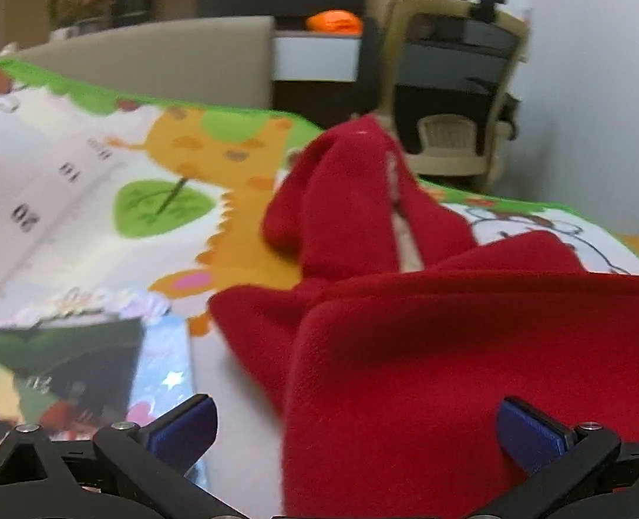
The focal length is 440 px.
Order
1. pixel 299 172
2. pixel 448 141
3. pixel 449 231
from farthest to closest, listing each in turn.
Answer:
pixel 448 141 > pixel 299 172 > pixel 449 231

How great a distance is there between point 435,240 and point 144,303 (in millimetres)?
248

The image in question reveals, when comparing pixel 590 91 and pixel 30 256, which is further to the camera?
pixel 590 91

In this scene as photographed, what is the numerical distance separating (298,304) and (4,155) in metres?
0.431

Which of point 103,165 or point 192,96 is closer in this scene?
point 103,165

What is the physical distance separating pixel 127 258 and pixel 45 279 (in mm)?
92

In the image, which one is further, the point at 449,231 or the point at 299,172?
the point at 299,172

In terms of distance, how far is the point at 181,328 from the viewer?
31.6cm

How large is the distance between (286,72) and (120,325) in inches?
50.69

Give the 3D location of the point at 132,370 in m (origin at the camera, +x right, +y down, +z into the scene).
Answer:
(-0.127, 0.072, 0.270)

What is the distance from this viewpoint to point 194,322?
327mm

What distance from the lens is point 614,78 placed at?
938 mm

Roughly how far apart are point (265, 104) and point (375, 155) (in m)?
1.094

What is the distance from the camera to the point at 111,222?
0.493m

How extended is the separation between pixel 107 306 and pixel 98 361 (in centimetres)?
7.4

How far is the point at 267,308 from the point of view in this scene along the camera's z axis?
250mm

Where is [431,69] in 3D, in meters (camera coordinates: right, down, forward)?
(0.299, -0.529, 1.107)

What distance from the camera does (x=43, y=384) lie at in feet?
0.797

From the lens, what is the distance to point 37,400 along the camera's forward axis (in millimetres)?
228

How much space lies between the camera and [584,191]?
3.728 ft

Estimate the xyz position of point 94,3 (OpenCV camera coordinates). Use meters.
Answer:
(-0.867, -0.980, 1.298)

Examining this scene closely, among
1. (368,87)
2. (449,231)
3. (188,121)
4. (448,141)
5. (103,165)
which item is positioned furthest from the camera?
(448,141)

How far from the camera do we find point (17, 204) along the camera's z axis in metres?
0.405
